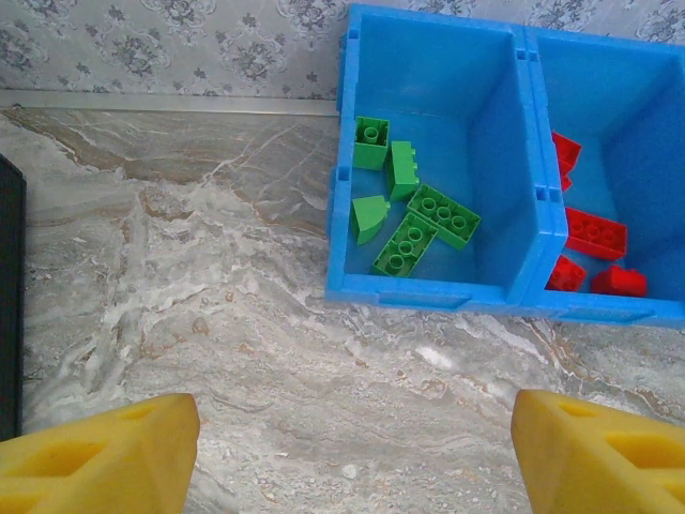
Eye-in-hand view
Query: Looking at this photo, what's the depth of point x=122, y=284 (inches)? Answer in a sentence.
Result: Point x=122, y=284 is at a depth of 14.2 in.
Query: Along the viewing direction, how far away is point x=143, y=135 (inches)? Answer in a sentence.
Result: The range from the camera to point x=143, y=135 is 16.5 in.
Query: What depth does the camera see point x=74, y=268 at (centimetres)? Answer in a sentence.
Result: In this image, the depth of point x=74, y=268 is roughly 36.1 cm.
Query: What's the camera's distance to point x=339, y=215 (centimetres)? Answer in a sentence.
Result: The camera sees point x=339, y=215 at a depth of 28.0 cm.
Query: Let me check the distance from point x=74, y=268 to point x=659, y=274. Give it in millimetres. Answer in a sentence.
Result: Measured in 3D, the distance from point x=74, y=268 to point x=659, y=274 is 512 mm.
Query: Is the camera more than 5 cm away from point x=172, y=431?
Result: Yes.
